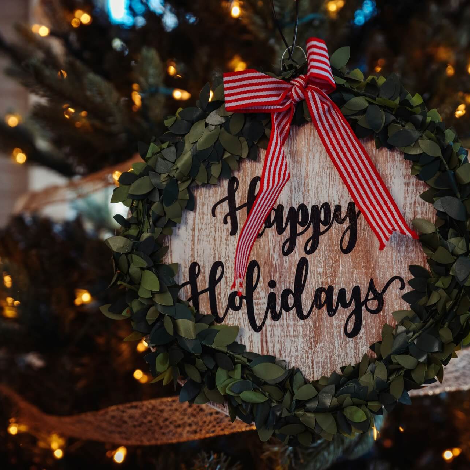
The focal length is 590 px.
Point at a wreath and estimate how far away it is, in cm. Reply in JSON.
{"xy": [270, 377], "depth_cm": 49.3}
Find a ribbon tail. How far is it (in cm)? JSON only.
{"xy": [264, 194], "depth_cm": 48.1}
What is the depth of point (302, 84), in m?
0.484
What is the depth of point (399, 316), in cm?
49.6
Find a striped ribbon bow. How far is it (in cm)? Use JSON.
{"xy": [332, 139], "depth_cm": 48.6}
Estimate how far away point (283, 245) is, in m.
0.508
